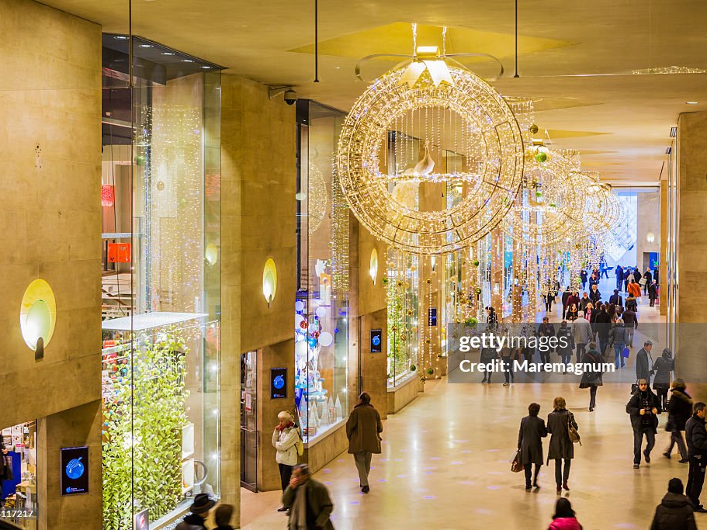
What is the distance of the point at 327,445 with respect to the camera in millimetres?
12392

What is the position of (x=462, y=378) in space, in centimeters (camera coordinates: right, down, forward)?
(241, 249, 1954)

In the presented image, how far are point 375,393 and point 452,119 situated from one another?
4.74m

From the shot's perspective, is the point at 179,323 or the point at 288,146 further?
the point at 288,146

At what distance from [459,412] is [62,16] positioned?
1045cm

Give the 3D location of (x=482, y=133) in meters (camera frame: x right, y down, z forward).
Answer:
(0.78, -0.80, 5.40)

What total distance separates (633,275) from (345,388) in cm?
2862

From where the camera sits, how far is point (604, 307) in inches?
919

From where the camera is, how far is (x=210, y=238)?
9836 mm

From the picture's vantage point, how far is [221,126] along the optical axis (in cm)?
989

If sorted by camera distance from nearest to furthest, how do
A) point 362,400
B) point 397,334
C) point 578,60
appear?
point 578,60, point 362,400, point 397,334

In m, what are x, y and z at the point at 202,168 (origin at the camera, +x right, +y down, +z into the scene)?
(-1.64, -1.05, 9.74)

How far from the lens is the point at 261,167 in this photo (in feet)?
34.2

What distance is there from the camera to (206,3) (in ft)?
22.6

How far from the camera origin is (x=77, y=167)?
279 inches

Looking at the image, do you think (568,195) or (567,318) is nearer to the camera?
(568,195)

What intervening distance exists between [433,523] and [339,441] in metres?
3.56

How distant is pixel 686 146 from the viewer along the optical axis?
44.1ft

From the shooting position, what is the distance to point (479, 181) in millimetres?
5502

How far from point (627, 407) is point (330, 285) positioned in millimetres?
4459

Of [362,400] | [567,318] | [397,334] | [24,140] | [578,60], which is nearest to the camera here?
[24,140]

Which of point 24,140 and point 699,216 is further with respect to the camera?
point 699,216

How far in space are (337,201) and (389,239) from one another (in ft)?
24.4
